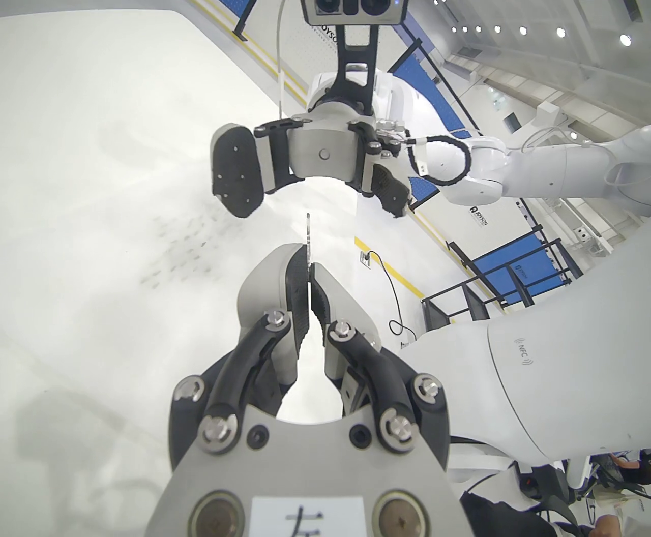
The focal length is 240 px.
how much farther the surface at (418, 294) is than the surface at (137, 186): 2.372 m.
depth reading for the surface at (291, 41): 2.529 m.
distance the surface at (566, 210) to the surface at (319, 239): 5.325 m.
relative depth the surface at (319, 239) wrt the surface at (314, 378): 0.150 m.
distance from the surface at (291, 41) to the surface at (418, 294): 3.090 m.
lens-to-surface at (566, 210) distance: 3.727 m.
